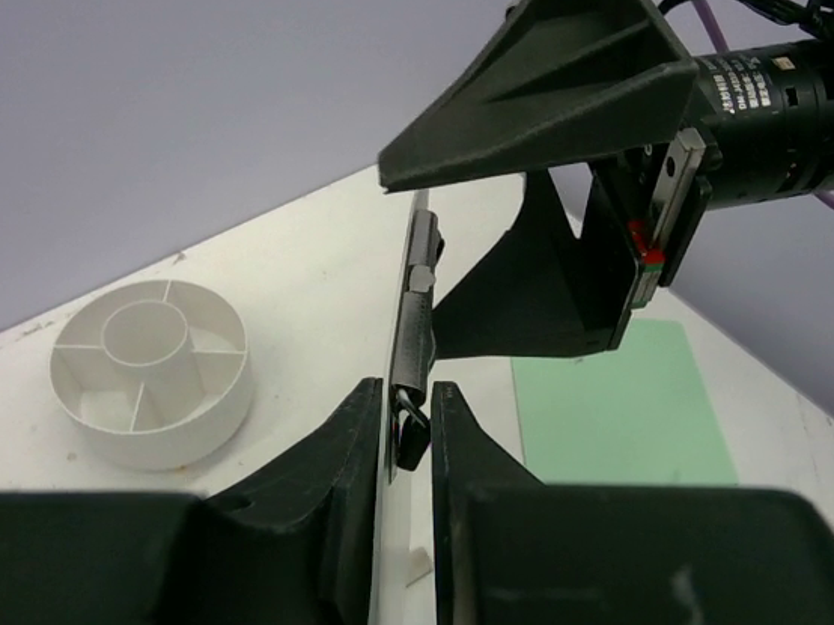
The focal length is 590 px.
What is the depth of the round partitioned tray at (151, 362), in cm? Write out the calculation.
Actual size: about 15.7 cm
Opposite edges: (103, 295), (214, 449)
Size in the image = sqrt((214 - 103)^2 + (449 - 295)^2) = 190 px
Distance = focal length * actual size / size in the image = 590 * 15.7 / 190 = 48.8 cm
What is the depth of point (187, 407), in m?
0.479
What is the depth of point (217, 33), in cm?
51.2
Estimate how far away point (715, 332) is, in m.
0.701
